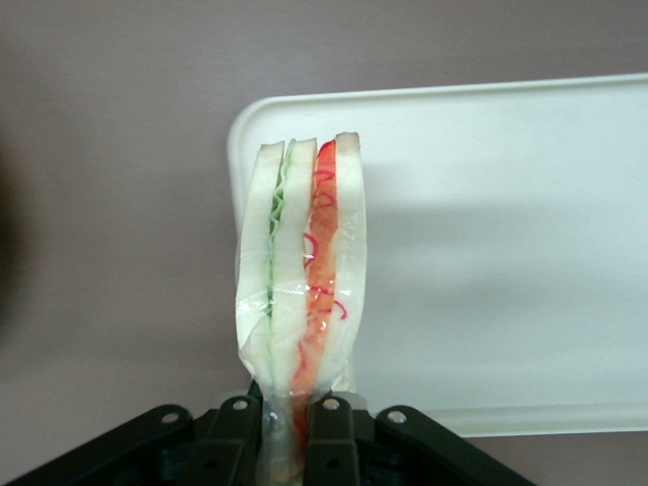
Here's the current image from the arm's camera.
Q: In terms of distance to the camera, which is greater: the spot at (311, 241) or the spot at (617, 161)?
A: spot at (617, 161)
Q: From where this photo was taken, how far away is the spot at (103, 152) in cm? Just the number.
A: 27.4
Q: The spot at (311, 241) is how far from the spot at (103, 152) in cm? Just the number.
A: 20.9
Q: distance the spot at (171, 239) and the spot at (191, 24)
[cm] Just the number.
A: 14.5
Q: How far is the spot at (209, 192) located from the spot at (451, 220) in cm? Just the number.
A: 17.3
Q: depth of the spot at (171, 239)
[cm] Just the number.
A: 28.9
Q: Distance of the spot at (209, 192) from camera < 60 cm?
A: Yes
